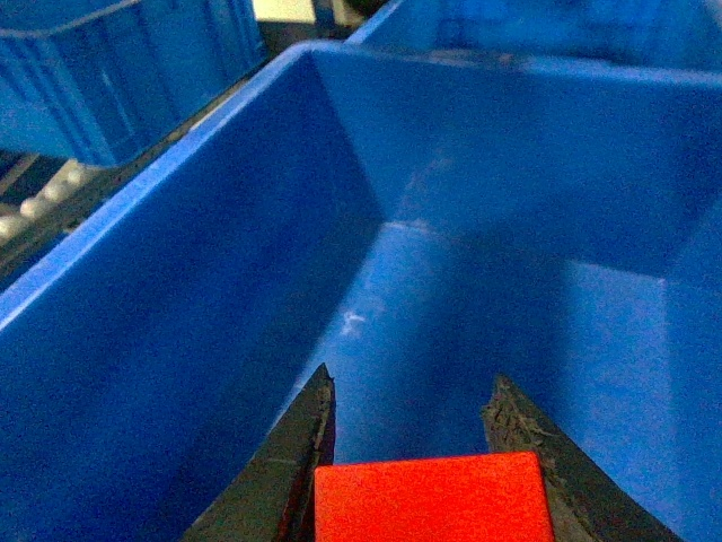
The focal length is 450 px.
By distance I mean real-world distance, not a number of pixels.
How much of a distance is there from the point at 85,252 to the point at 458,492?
0.691 ft

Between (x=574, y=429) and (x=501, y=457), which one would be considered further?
(x=574, y=429)

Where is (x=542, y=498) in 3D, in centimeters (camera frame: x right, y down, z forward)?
(2.7, 3.5, 7.2)

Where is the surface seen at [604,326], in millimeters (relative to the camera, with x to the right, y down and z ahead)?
(193, 38, 371)

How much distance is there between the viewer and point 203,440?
323 mm

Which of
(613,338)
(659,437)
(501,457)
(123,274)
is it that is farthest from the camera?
(613,338)

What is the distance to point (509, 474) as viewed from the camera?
7.3cm

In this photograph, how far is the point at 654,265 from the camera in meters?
0.393

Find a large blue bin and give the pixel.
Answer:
[147, 339]

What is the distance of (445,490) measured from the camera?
0.066 m

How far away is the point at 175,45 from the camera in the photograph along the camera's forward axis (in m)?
0.633

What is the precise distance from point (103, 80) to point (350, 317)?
430 mm

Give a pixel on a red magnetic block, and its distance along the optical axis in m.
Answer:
[429,497], 0.065 m

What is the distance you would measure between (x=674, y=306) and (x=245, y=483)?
1.306 ft

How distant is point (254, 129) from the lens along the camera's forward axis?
318mm

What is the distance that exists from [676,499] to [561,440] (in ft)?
0.933

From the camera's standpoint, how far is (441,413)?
33.1 centimetres

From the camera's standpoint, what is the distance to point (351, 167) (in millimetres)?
438

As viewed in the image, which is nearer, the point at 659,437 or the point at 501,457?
the point at 501,457
